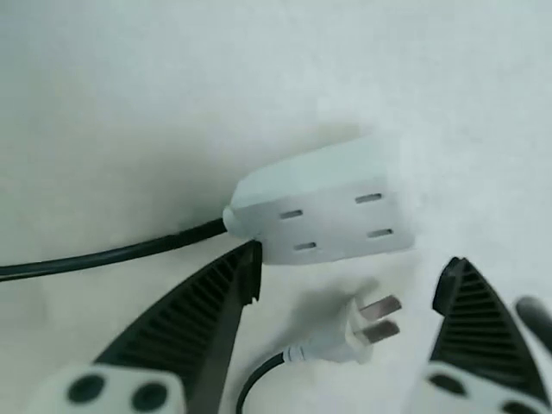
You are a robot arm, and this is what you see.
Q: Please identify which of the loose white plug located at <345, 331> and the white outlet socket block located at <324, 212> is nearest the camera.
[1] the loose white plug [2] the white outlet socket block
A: [2]
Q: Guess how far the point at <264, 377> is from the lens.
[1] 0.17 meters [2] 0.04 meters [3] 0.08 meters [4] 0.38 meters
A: [1]
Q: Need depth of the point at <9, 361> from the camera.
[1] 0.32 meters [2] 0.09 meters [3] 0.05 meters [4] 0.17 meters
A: [4]
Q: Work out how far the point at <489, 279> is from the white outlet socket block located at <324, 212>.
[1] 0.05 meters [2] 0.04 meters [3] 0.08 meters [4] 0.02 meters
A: [3]
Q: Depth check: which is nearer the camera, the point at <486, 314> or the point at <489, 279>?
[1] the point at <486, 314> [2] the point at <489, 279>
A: [1]
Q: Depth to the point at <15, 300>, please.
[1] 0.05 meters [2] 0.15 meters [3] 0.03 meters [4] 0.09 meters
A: [2]
